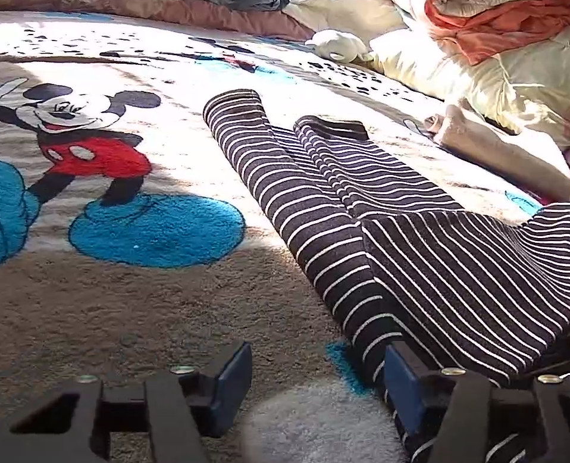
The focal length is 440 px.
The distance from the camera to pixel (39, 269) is 0.20 meters.
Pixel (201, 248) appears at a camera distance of 0.25 meters.
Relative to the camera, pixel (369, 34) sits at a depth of 1.30 meters.
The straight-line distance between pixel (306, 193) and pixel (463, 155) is 0.43 meters.
